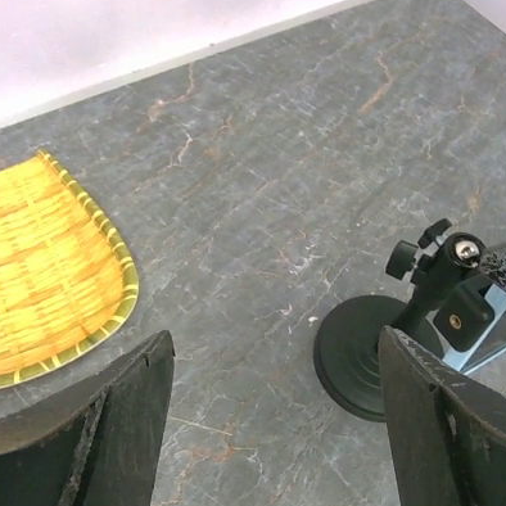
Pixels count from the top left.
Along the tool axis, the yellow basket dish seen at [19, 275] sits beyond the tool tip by 20 centimeters.
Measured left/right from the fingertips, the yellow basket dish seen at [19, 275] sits 22 centimeters left.
